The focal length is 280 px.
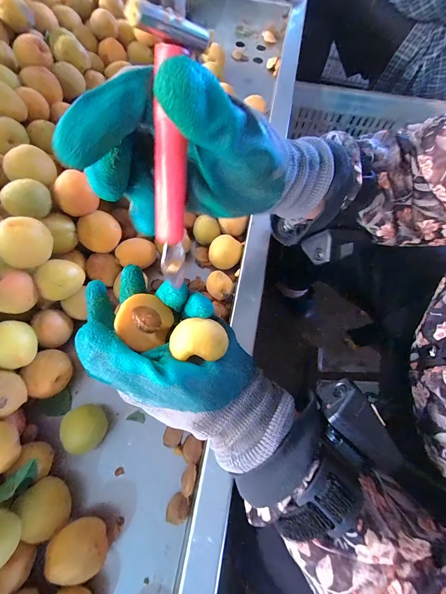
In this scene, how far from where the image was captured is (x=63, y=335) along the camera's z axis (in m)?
0.294

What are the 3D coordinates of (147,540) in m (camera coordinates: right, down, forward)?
(-0.067, 0.215, 0.254)

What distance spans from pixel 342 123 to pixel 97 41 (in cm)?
60.6

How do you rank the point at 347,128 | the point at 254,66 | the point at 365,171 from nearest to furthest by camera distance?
1. the point at 365,171
2. the point at 254,66
3. the point at 347,128

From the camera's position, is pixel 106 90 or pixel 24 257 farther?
pixel 24 257

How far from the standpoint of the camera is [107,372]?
0.177 meters

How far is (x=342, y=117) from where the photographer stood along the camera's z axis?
2.342 ft

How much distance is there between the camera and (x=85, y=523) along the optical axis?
24.0 centimetres

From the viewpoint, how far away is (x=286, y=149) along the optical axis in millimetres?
173

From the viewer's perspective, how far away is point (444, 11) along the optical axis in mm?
529

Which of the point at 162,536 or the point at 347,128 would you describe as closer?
the point at 162,536

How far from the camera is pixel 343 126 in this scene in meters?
0.738

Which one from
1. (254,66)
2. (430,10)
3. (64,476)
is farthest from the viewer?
(430,10)

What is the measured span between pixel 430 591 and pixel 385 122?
2.903ft

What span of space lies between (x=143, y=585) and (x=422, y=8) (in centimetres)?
98.6

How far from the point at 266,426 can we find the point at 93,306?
0.157 metres

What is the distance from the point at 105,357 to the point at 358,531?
0.192 metres

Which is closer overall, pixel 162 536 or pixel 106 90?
pixel 106 90

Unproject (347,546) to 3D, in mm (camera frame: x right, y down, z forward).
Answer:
(76, 153, 178)

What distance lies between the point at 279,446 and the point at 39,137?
409mm

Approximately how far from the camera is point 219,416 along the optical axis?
6.88 inches

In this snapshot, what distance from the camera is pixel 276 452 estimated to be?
178 mm

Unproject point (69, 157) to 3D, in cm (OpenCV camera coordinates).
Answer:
(-7.1, -6.4, 12.4)
